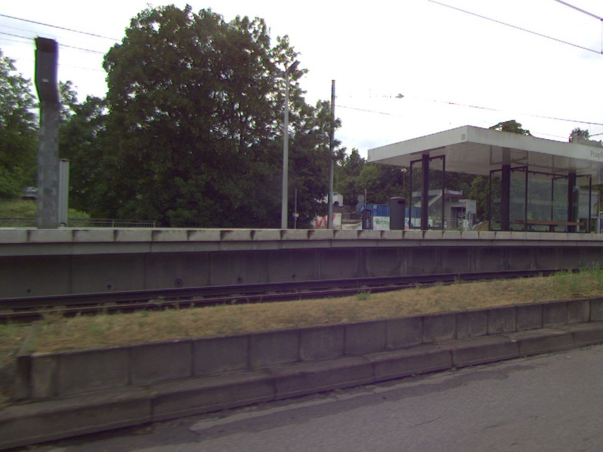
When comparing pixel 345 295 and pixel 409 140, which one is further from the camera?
pixel 409 140

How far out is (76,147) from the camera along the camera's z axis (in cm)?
3044

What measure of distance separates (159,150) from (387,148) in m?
18.5

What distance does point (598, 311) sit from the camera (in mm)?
6732

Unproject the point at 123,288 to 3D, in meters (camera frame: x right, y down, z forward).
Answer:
(-2.73, 0.94, 8.04)

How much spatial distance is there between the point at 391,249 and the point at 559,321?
5724 mm

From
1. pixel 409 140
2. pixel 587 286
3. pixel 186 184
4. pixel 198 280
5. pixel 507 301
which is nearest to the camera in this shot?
pixel 507 301

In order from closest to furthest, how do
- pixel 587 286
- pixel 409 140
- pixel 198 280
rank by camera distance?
pixel 587 286 < pixel 198 280 < pixel 409 140

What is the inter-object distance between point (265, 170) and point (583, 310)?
26.1 meters

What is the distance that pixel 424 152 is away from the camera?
15.0m

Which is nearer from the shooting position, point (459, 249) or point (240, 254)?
point (240, 254)

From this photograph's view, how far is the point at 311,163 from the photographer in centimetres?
3470

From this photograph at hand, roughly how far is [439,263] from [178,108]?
24558 millimetres

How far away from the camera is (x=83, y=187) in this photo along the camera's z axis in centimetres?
3192

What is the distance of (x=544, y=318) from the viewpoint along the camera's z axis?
6.26 metres

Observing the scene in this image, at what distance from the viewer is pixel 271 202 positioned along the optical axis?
3273cm

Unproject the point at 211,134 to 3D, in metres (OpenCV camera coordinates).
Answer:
(-5.40, -5.38, 30.85)

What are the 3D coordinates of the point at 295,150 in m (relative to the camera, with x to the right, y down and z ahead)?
(-0.33, -5.04, 34.21)

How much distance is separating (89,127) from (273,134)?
37.2 ft

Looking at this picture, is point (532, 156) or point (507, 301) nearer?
point (507, 301)

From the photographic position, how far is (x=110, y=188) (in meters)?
30.7

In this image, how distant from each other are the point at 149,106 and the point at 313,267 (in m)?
21.4

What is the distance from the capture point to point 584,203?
18.4 metres
